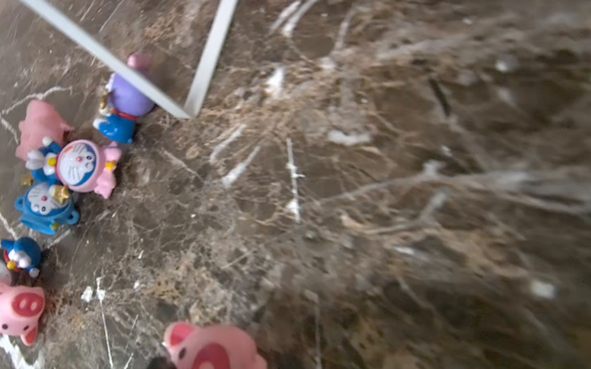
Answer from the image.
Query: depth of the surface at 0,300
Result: roughly 16 cm
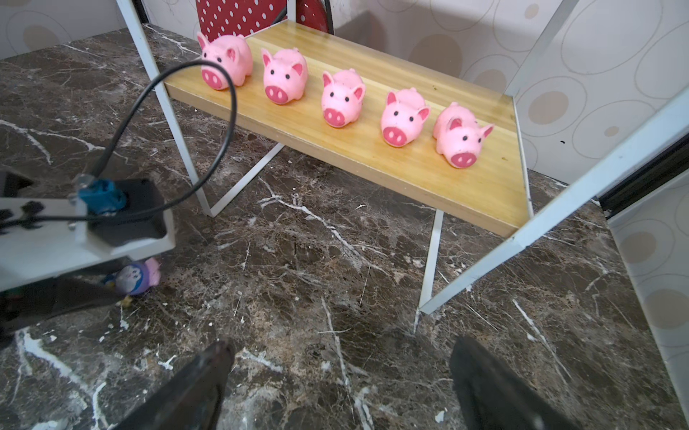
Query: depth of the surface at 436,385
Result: roughly 24 cm
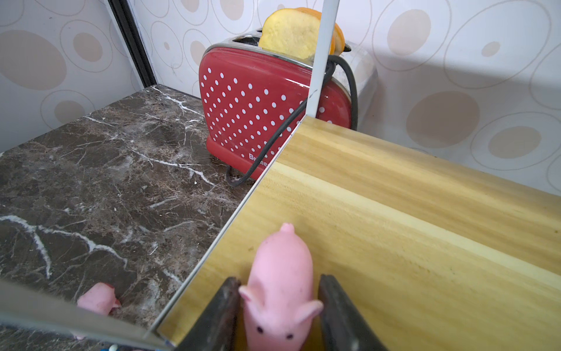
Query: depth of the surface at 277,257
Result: roughly 9 cm
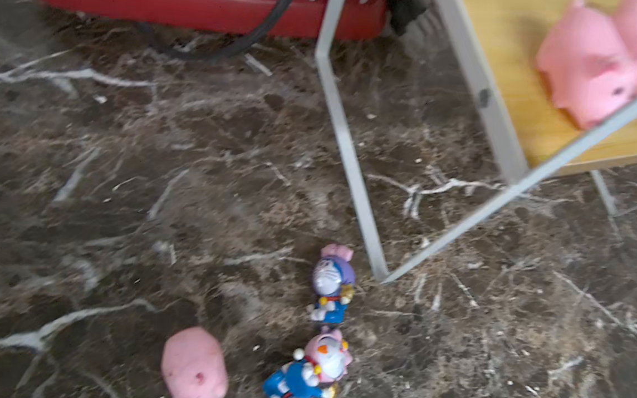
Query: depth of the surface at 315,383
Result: roughly 21 cm
